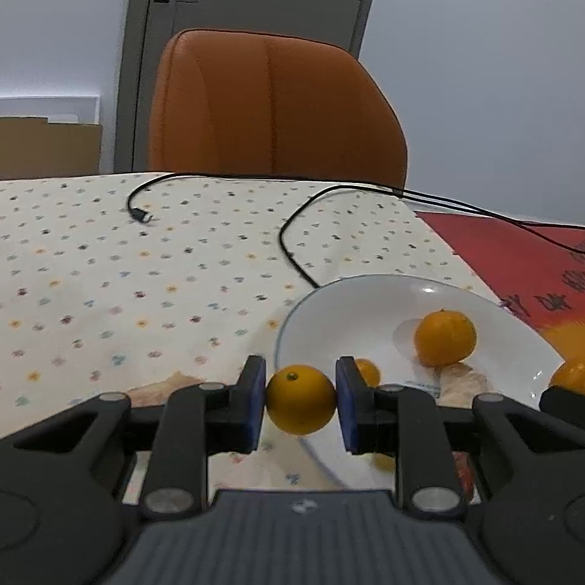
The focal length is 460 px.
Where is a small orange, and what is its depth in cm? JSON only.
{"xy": [445, 338], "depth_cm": 28.9}
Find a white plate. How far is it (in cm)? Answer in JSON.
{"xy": [357, 316], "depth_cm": 30.9}
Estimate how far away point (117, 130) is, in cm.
153.0
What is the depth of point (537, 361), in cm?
29.3
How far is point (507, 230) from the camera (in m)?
0.571
